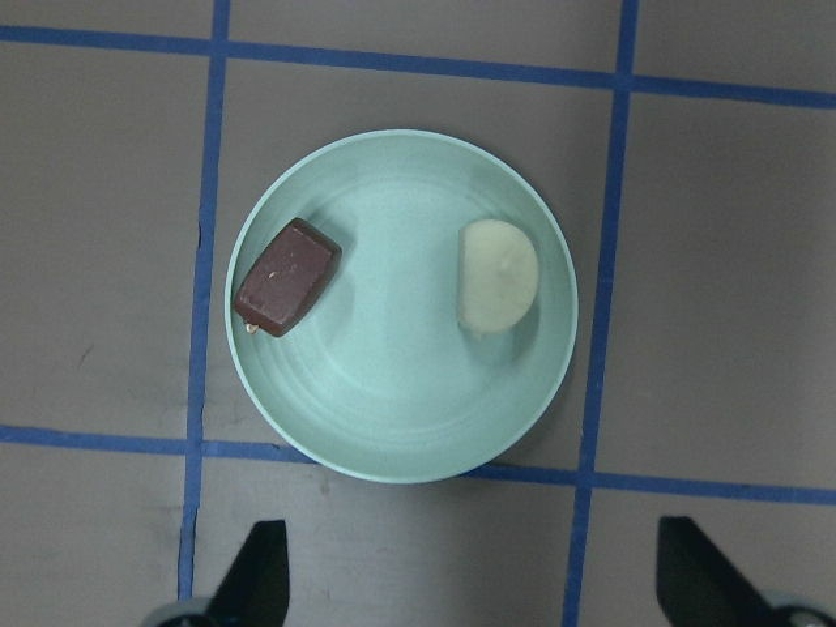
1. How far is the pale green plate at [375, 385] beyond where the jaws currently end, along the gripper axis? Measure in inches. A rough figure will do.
Still 8 in.
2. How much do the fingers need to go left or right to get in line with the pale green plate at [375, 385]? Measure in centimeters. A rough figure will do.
Maybe 4 cm to the left.
